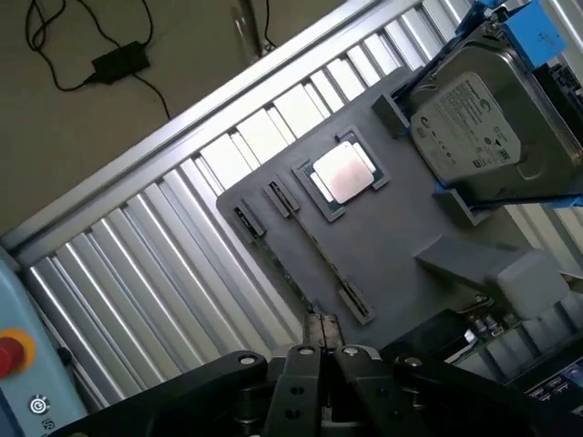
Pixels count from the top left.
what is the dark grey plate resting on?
The dark grey plate is on the ribbed metal table.
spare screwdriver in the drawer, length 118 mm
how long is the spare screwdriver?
118 mm
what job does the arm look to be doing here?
sorting computer parts into holders
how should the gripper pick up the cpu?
gently, by its edges
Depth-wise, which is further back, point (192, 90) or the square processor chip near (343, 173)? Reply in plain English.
The more distant is point (192, 90).
